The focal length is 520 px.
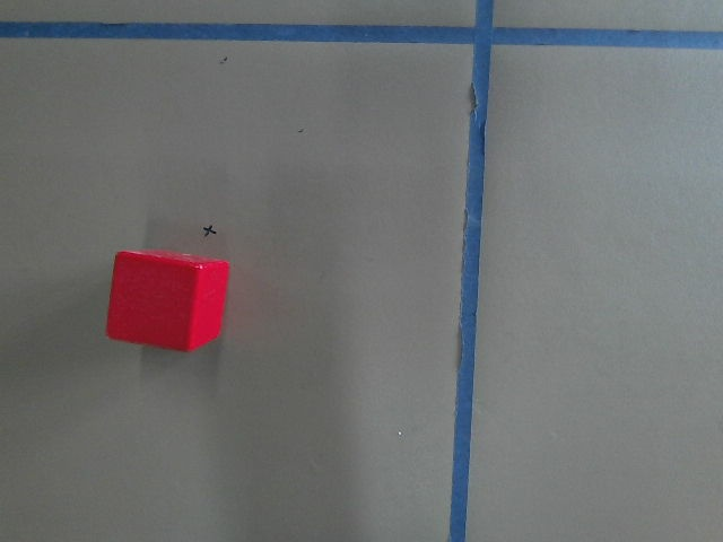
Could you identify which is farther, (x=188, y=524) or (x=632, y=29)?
(x=188, y=524)

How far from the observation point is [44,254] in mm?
338

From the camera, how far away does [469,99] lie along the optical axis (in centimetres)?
31.9

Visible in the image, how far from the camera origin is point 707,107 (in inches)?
12.30

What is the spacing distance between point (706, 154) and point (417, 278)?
0.189 meters

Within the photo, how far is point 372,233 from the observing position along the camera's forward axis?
326 mm

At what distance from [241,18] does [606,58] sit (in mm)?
224

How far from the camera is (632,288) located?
1.050 feet

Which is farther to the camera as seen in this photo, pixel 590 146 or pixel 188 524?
pixel 188 524

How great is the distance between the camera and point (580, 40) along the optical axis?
0.314m

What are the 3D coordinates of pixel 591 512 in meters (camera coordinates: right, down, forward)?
(0.143, 0.153, 0.327)

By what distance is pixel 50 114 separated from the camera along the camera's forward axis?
333 millimetres

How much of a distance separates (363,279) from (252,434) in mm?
123

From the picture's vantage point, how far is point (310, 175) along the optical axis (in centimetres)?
32.7

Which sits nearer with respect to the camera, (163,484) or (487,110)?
(487,110)

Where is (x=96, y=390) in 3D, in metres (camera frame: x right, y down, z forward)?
(-0.174, 0.079, 0.340)

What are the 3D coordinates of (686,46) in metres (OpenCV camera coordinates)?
(0.194, -0.133, 0.311)

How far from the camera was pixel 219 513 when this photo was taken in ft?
1.114

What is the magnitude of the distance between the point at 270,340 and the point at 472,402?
0.134 meters

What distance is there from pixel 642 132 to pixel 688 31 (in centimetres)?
6.6

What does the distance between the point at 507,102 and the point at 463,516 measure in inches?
10.25
